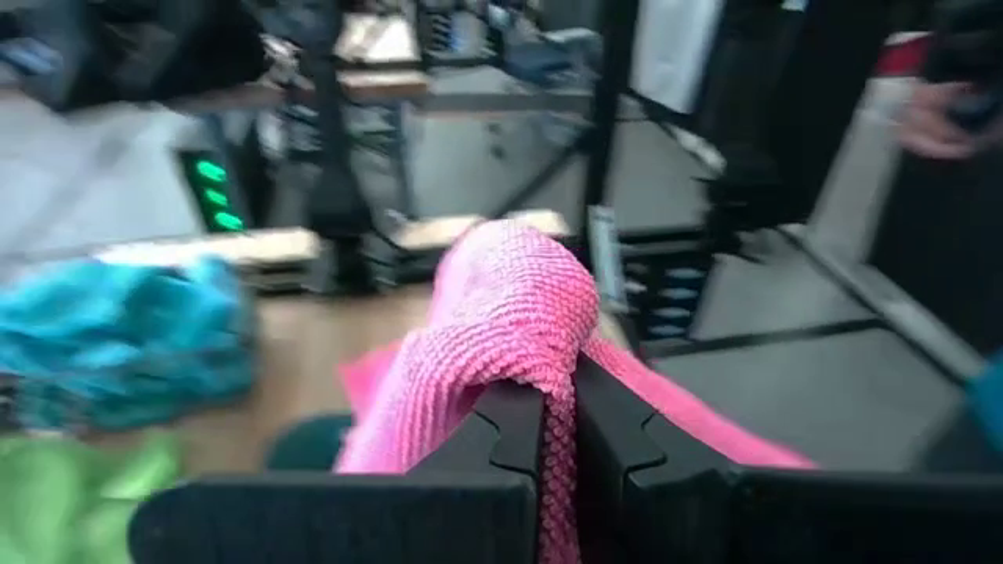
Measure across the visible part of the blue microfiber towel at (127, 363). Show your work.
Real span ~ 17.7 cm
Edges: (126, 264), (128, 426)
Apparent span = sqrt((128 - 126)**2 + (426 - 264)**2) = 162 px
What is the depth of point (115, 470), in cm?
50.7
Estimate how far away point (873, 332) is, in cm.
202.5
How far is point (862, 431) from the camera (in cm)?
163.6
